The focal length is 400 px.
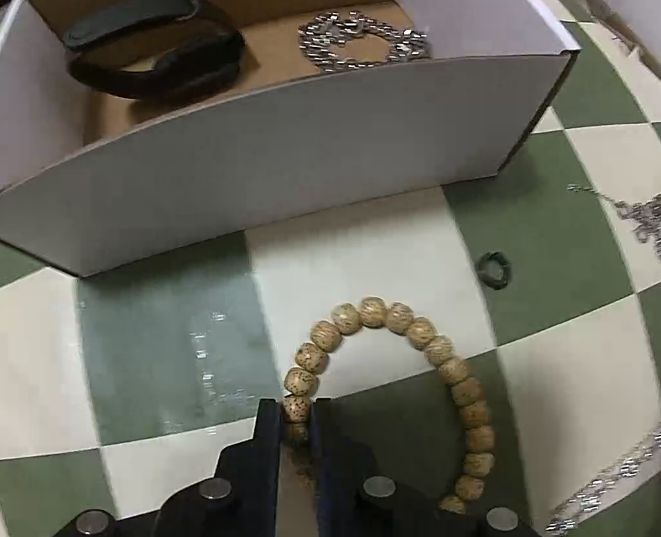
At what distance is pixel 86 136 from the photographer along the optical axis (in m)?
0.15

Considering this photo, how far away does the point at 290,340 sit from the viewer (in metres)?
0.13

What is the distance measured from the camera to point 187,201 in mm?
112

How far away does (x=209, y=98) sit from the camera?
161mm

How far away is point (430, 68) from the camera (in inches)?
3.24

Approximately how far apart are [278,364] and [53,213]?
0.09 meters

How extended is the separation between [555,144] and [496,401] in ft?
0.37

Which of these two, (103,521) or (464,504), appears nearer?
(103,521)

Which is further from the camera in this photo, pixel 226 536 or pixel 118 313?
pixel 118 313

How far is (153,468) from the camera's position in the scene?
119mm

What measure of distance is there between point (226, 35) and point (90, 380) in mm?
151

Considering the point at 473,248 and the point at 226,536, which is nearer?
the point at 226,536

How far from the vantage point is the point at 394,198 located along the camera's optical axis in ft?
0.48

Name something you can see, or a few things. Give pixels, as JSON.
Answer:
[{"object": "silver chain bracelet", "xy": [364, 40]}, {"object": "black band", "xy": [153, 46]}, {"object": "wooden bead bracelet", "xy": [413, 371]}]

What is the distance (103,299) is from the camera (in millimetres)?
136

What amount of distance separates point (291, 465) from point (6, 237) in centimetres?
11.8

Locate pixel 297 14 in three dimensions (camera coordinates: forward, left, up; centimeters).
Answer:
(17.4, 1.3, 13.0)

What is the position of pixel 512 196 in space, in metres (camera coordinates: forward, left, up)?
(0.146, -0.073, 0.030)
